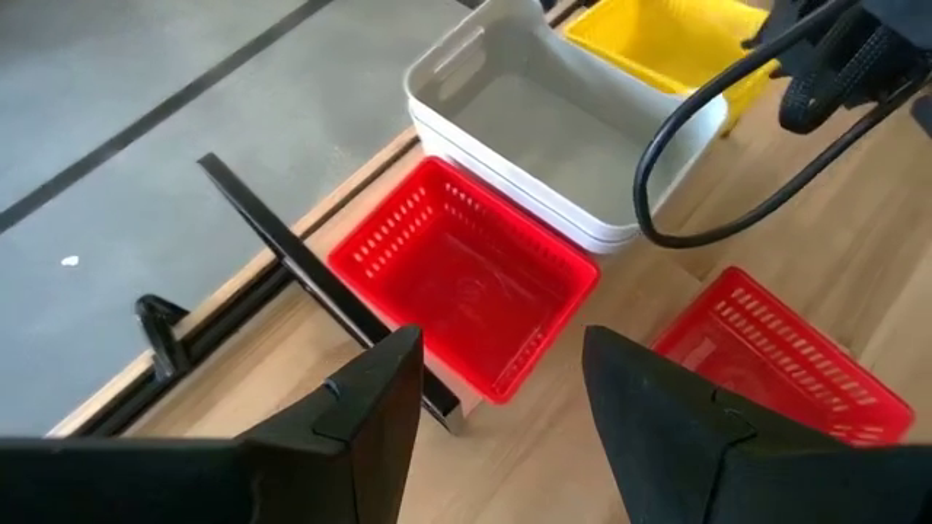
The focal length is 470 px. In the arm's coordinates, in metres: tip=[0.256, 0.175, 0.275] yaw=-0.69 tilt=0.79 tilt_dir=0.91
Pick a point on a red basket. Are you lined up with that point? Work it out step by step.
Red basket: pixel (739, 339)
Going straight down, the gripper lands at: (497, 447)
Gap right in the image ~ 0.204 m
Gap up in the image ~ 0.081 m
Image right, in the arm's axes = (cos(yaw), sin(yaw)) = (cos(-0.69), sin(-0.69)) = (0.771, -0.637)
Image up, in the arm's axes = (-sin(yaw), cos(yaw)) = (0.637, 0.771)
Move = gap right * image right + gap up * image up = 0.204 * (0.771, -0.637) + 0.081 * (0.637, 0.771) = (0.209, -0.067) m
Target = tip + move = (0.256, 0.175) + (0.209, -0.067) = (0.465, 0.108) m
Length of the move = sqrt(0.209**2 + (-0.067)**2) = 0.219 m
Lined up (within 0.02 m)? 0.219 >= 0.02, so no
